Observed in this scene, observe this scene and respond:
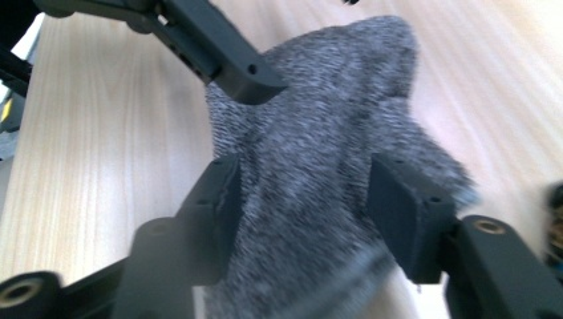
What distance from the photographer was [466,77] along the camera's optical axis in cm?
15.5

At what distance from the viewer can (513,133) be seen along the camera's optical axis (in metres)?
0.138

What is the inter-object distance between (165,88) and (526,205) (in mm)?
209

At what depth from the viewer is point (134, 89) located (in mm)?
199

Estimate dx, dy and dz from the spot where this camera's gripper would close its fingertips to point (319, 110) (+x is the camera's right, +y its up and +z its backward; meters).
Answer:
(0.007, 0.026, -0.007)

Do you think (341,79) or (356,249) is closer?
(356,249)

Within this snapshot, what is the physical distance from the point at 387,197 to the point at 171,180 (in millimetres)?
123

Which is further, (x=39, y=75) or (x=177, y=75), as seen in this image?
(x=39, y=75)

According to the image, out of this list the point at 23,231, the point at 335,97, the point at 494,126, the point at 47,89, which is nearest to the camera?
the point at 335,97

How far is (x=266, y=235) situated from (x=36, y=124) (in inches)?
8.20

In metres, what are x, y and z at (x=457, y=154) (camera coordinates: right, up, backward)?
(0.085, 0.002, -0.139)

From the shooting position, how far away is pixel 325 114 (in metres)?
0.109

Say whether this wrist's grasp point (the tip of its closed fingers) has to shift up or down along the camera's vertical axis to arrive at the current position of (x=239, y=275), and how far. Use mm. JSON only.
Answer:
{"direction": "down", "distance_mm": 30}

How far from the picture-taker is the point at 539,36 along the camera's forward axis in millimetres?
157

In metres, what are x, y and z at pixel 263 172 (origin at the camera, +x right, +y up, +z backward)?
(-0.006, -0.005, -0.103)

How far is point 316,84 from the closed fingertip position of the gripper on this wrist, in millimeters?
42

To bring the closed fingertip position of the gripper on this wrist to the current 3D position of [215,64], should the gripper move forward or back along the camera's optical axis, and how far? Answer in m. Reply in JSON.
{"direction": "back", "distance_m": 0.020}

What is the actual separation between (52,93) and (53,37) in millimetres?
66

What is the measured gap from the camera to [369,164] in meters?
0.102

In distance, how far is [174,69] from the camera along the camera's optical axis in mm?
199

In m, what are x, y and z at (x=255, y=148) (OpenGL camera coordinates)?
(-0.010, 0.004, -0.111)

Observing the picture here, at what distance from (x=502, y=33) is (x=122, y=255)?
241 mm

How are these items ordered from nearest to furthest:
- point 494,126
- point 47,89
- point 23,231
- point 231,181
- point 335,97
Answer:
1. point 231,181
2. point 335,97
3. point 494,126
4. point 23,231
5. point 47,89

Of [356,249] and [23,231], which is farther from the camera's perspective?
[23,231]

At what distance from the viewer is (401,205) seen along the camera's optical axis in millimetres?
74

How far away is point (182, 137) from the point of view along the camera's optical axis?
17.4 cm

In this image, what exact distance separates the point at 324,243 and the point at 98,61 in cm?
22.0
